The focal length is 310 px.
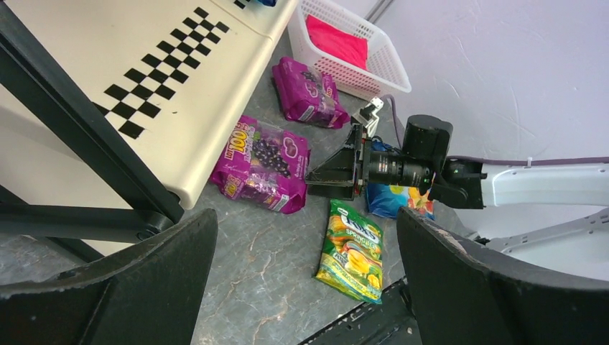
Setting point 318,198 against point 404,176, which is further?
point 318,198

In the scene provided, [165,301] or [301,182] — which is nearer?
[165,301]

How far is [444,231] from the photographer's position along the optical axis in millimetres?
107

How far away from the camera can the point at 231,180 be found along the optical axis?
447 millimetres

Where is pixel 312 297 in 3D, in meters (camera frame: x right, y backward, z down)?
(0.005, -0.483, 0.193)

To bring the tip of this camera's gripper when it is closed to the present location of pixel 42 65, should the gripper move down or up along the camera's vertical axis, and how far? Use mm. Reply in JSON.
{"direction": "up", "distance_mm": 64}

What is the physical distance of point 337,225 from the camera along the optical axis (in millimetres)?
554

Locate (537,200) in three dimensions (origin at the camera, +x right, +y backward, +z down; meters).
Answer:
(0.327, -0.439, 0.038)

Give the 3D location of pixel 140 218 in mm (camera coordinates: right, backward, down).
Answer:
(-106, -192, 28)

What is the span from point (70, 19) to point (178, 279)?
0.241 meters

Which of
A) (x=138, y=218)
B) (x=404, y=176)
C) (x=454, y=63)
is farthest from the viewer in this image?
(x=454, y=63)

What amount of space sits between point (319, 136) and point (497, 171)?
0.354m

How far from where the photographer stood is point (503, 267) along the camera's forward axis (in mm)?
75

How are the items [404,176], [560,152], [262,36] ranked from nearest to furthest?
[262,36], [404,176], [560,152]

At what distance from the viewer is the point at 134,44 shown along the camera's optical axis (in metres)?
0.252

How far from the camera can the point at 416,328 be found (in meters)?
0.557

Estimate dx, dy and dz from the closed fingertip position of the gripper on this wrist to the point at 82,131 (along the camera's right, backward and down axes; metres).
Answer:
(-0.109, -0.001, -0.039)

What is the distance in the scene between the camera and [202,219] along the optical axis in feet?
0.415

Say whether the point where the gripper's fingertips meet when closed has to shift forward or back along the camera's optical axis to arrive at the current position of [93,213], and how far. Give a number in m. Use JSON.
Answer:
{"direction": "forward", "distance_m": 0.055}

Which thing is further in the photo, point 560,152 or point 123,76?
point 560,152

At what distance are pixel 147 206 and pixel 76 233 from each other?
69mm

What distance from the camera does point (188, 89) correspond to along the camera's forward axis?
0.259m

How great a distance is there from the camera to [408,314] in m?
0.566

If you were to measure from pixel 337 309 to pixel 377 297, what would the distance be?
7.8cm

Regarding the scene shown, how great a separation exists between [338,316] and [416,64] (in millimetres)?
754

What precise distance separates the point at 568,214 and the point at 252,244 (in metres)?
0.707

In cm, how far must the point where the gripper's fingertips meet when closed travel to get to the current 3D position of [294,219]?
39.4
